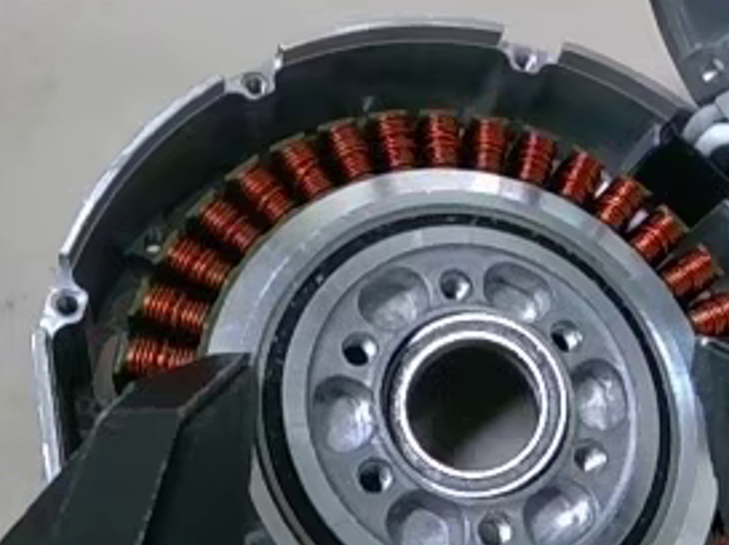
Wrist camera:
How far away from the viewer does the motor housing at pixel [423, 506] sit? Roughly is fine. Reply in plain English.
I'd estimate 11cm.

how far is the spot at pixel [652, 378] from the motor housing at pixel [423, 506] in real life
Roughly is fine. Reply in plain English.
The distance is about 3cm.

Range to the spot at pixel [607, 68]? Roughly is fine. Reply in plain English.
It's 13cm away.

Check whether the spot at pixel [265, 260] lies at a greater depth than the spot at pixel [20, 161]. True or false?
False.

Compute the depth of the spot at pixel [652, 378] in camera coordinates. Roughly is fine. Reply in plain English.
Roughly 12cm.

